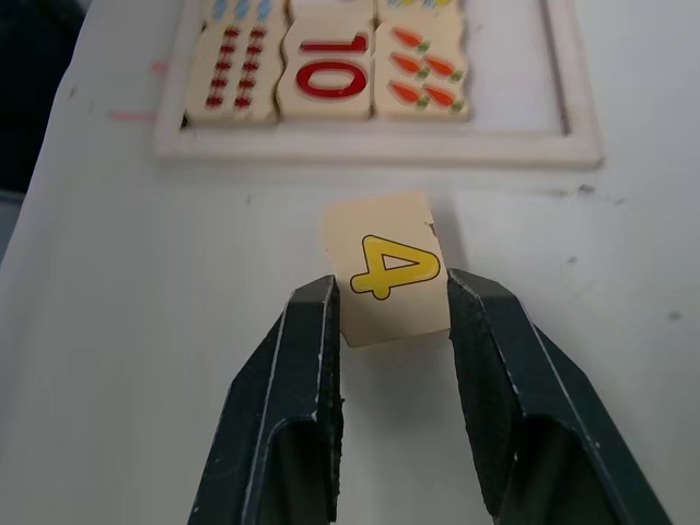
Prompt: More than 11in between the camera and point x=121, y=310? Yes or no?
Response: No.

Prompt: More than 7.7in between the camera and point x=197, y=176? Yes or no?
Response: No.

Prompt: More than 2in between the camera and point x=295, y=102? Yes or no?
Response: Yes.

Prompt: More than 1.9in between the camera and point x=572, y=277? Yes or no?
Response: Yes.

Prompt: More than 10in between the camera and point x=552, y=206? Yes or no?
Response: No.

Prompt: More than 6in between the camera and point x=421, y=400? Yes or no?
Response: No.

